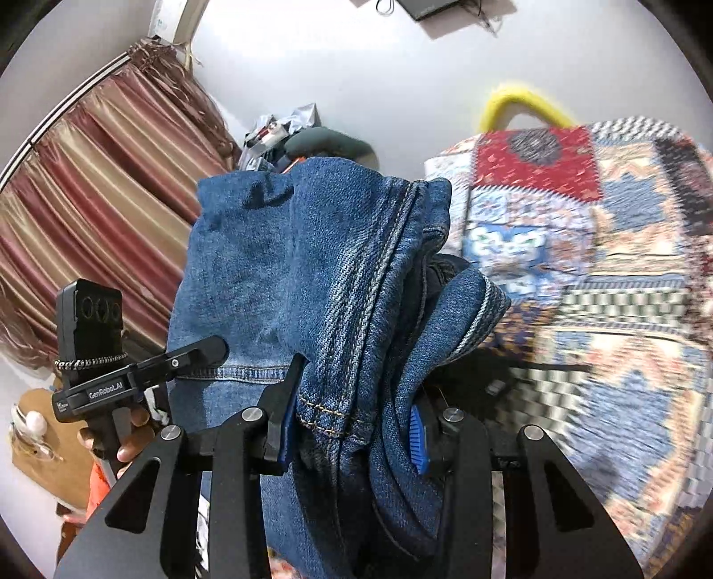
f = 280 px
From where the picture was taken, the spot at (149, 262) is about 1340 millimetres away.
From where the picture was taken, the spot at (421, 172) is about 1397 millimetres away.
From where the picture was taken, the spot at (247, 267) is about 142 millimetres away.
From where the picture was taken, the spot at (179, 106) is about 1331 millimetres away.
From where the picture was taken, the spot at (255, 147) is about 1413 millimetres away.
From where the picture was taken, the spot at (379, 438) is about 85 millimetres away.
